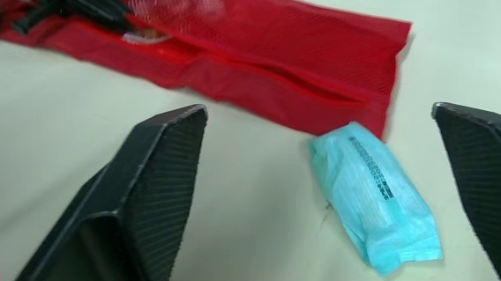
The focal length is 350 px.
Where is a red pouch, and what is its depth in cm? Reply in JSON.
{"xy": [310, 68], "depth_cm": 30.4}
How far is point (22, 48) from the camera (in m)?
0.33
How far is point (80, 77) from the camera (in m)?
0.30
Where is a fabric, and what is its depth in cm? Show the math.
Pixel: (386, 219)
Opposite edges: (334, 131), (412, 261)
Span in the image = √((412 - 334)² + (261 - 131)²) = 152 px
True span ≈ 8.7 cm
Depth = focal length · true span / span in the image = 350 · 8.7 / 152 = 20.0 cm
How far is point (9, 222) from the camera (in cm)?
19.7
